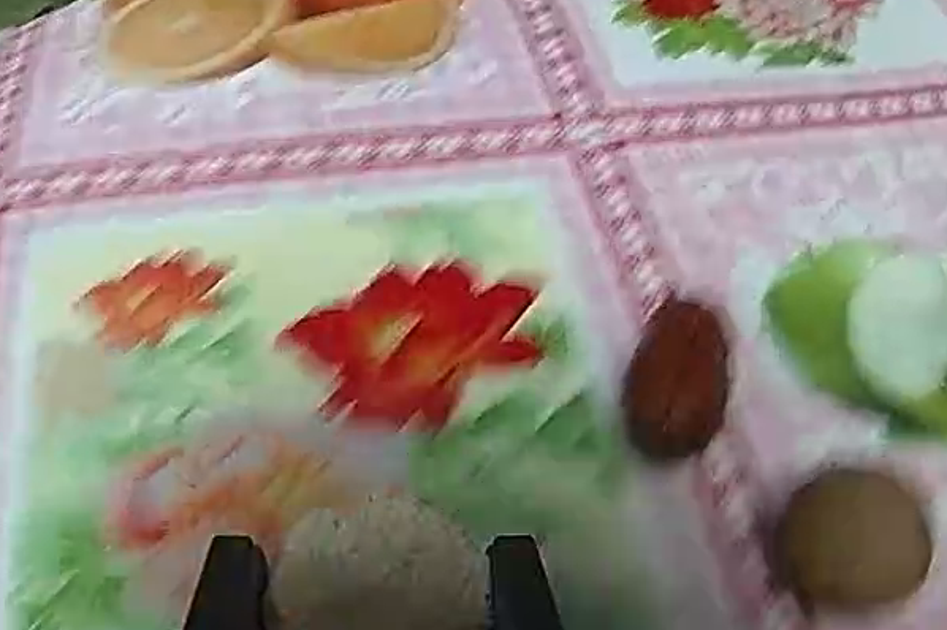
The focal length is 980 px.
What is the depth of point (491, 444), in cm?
14.4
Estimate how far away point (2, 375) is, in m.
0.155
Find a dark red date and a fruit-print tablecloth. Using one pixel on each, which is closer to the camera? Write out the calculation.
Dark red date: at (678, 375), depth ≈ 13.7 cm
Fruit-print tablecloth: at (781, 130), depth ≈ 18.7 cm
Compare the depths: 13.7 < 18.7
Closer: dark red date
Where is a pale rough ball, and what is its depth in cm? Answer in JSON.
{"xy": [377, 624], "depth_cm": 11.0}
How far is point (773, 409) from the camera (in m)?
0.145
